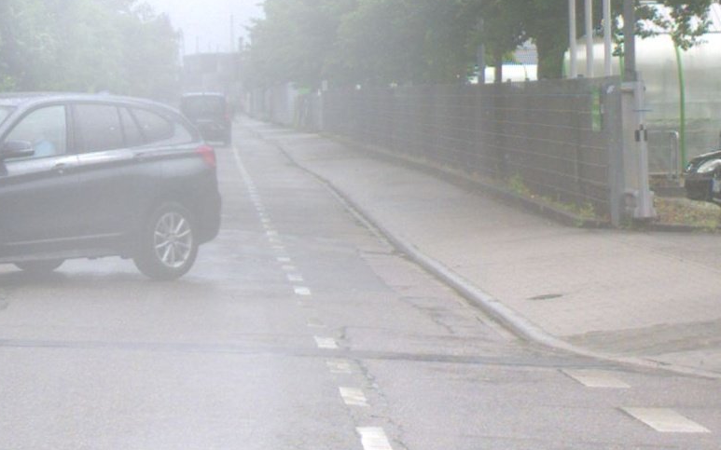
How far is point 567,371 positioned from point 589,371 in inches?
5.1

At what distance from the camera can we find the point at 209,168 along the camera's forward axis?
2752 centimetres

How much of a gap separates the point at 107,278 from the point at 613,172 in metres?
15.6

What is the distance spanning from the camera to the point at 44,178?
2598cm

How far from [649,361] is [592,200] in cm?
1997

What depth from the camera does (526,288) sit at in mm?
24831

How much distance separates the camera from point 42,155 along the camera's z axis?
25976 millimetres

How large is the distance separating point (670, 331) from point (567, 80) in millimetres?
22914

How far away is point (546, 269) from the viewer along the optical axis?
2659 centimetres

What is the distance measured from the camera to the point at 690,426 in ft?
47.5

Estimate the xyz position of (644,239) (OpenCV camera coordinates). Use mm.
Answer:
(2576, 137, 29161)

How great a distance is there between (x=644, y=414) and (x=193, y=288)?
8.44 m

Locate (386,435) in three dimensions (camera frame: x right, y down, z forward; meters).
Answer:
(0.11, 0.90, 13.88)

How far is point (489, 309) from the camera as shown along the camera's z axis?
2246cm

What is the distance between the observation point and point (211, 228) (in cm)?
2750

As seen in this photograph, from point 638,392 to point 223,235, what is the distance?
11746mm

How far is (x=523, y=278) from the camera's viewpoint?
84.7 ft

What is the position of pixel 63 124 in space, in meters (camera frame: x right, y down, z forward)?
(-2.42, -0.82, 26.01)
